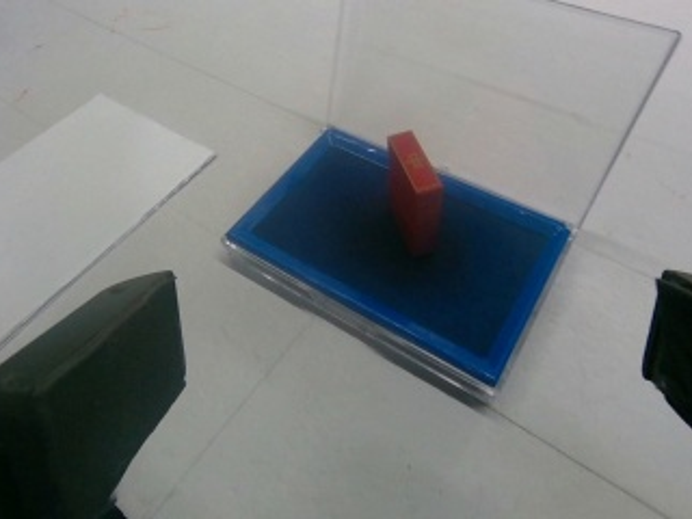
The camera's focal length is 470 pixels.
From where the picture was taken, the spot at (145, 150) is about 27.7 cm away.
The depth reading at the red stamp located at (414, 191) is 17.0 cm.
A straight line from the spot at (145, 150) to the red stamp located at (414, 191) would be 18.1 cm long.
